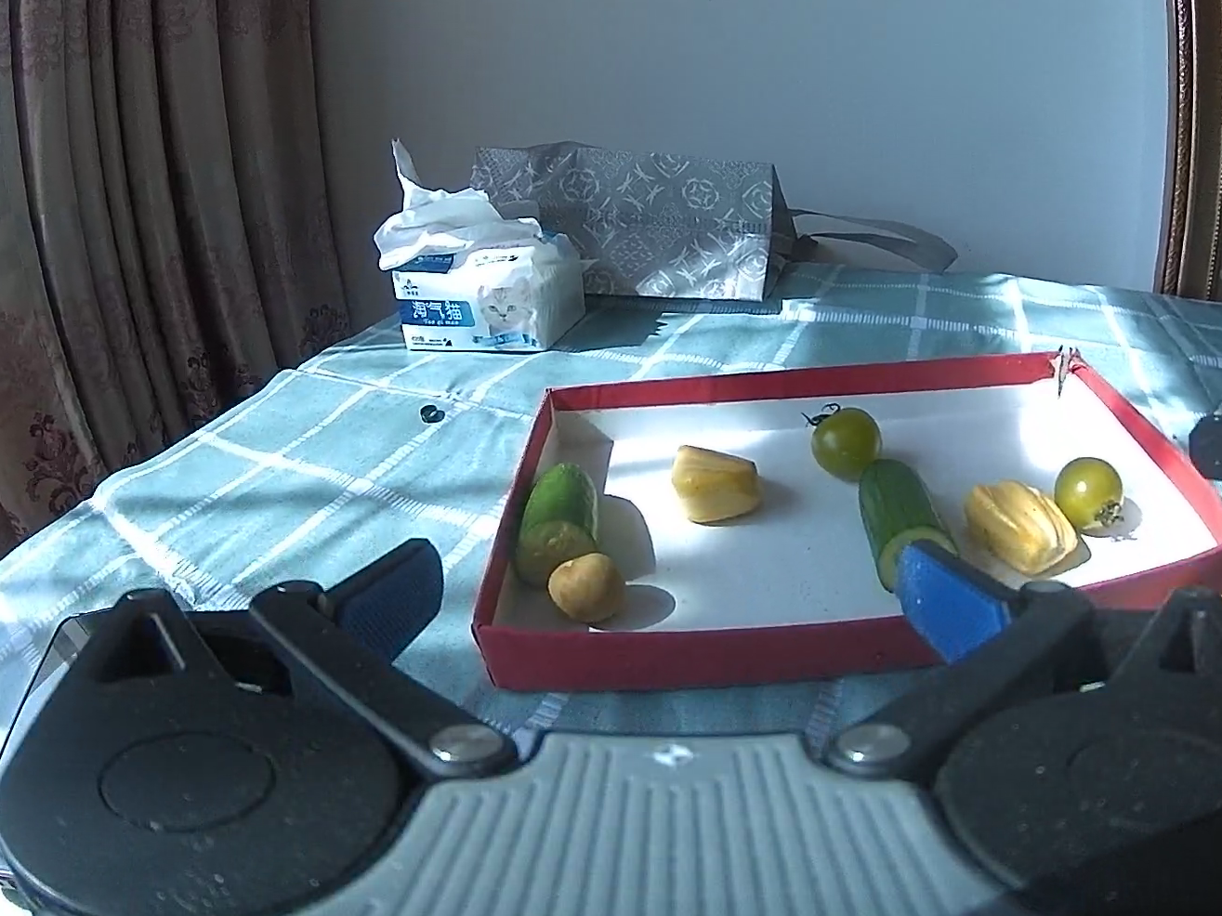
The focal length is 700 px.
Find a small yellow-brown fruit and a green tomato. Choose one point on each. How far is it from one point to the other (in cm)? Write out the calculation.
Small yellow-brown fruit: at (587, 587), depth ≈ 25.0 cm
Green tomato: at (847, 441), depth ≈ 33.0 cm
Offset in the image plane ≈ 12.6 cm
Depth offset = 33.0 − 25.0 = 8.0 cm
Total distance = √(offset in the image plane² + depth offset²) = √(12.6² + 8.0²) = 14.9 cm
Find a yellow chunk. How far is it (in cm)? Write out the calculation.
Pixel: (713, 484)
Edges: (670, 479), (761, 499)
Apparent span = √((761 − 670)² + (499 − 479)²) = 93 px
Actual span ≈ 4.3 cm
Depth = focal length × actual span / apparent span = 700 × 4.3 / 93 = 32.4 cm
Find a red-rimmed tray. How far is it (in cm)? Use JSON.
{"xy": [693, 665], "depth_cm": 22.4}
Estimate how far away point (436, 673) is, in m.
0.237
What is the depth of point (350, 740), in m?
0.057
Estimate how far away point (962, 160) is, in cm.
74.4
